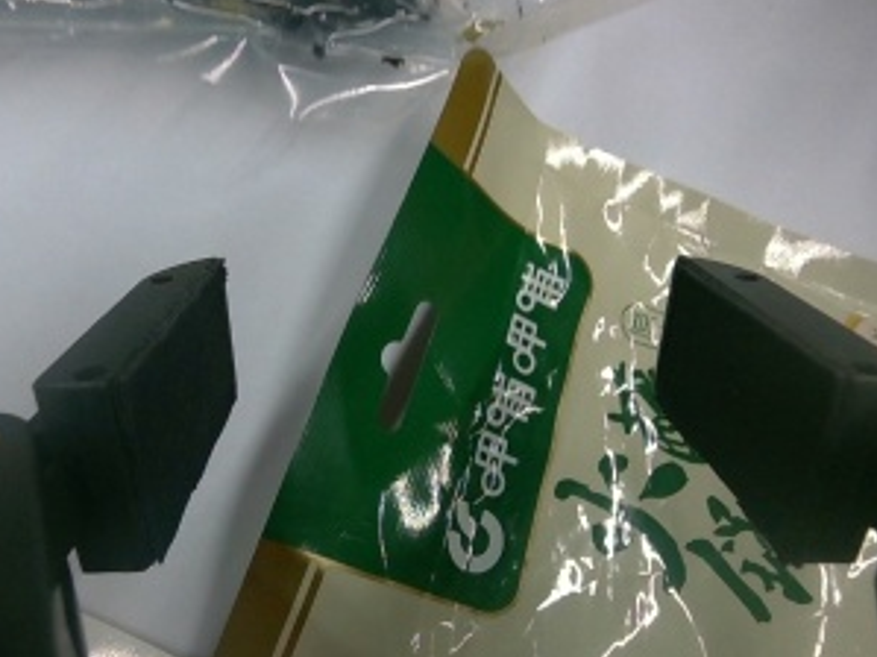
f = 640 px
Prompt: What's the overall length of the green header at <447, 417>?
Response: 7.3 cm.

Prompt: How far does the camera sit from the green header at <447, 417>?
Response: 11.6 cm.

